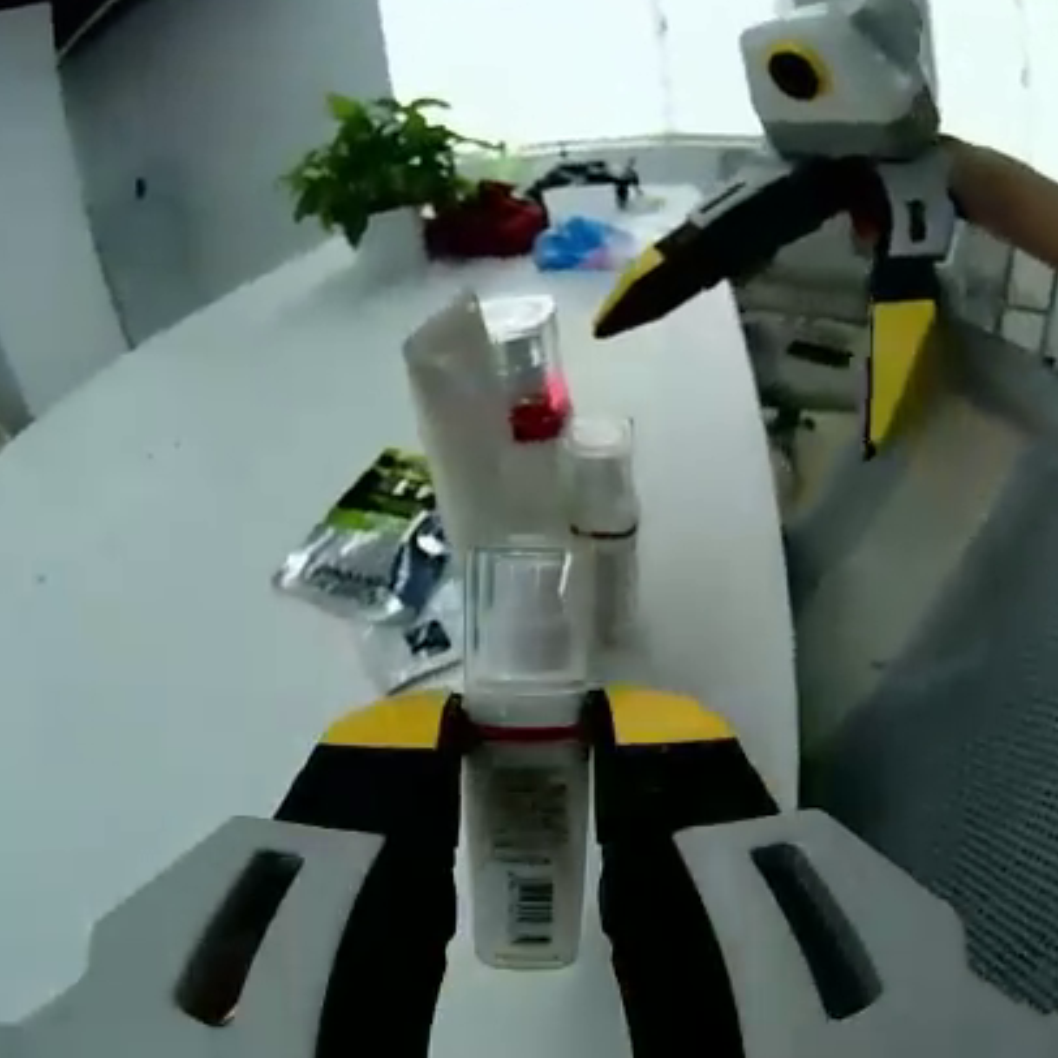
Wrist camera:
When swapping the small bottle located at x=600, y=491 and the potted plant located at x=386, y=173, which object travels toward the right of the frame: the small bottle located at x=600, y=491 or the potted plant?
The potted plant
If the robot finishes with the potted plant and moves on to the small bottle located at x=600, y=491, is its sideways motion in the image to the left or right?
Right
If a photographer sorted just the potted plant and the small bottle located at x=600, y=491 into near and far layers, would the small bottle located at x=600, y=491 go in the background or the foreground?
The foreground
